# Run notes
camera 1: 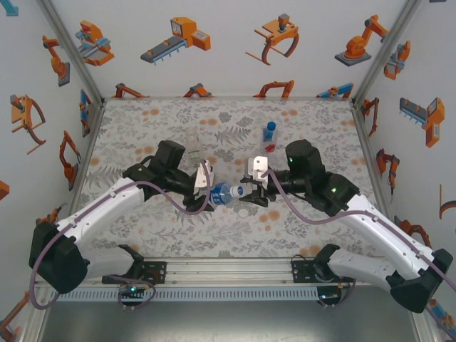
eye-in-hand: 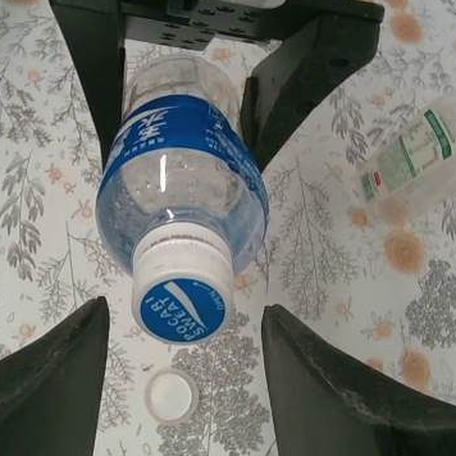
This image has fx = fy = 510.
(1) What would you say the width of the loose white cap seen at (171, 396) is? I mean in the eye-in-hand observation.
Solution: 41 millimeters
